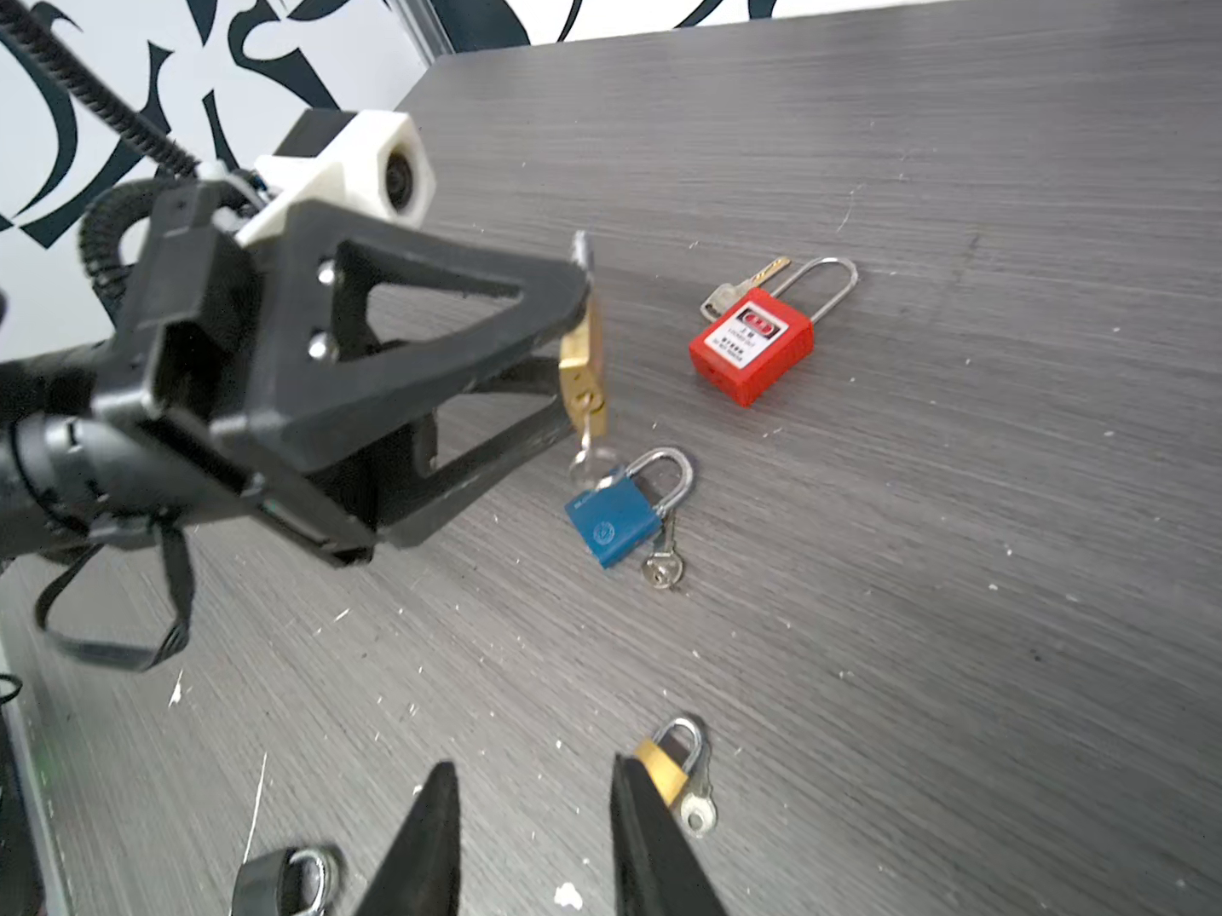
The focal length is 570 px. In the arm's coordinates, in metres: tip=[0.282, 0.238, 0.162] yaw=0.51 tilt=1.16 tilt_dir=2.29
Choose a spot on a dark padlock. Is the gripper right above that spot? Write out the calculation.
Dark padlock: pixel (267, 901)
Where the gripper would land: (717, 853)
Error right in the picture ≈ -0.198 m
Error up in the picture ≈ -0.010 m
Picture right, in the arm's axes = (cos(yaw), sin(yaw)) = (cos(0.51), sin(0.51)) = (0.873, 0.488)
Picture up, in the arm's axes = (-sin(yaw), cos(yaw)) = (-0.488, 0.873)
Move = error right * picture right + error up * picture up = -0.198 * (0.873, 0.488) + (-0.010) * (-0.488, 0.873) = (-0.168, -0.105) m
Goal = tip + move = (0.282, 0.238) + (-0.168, -0.105) = (0.114, 0.133) m
Distance to move = sqrt((-0.168)^2 + (-0.105)^2) = 0.198 m
Lined up (within 0.02 m)? 0.198 >= 0.02, so no
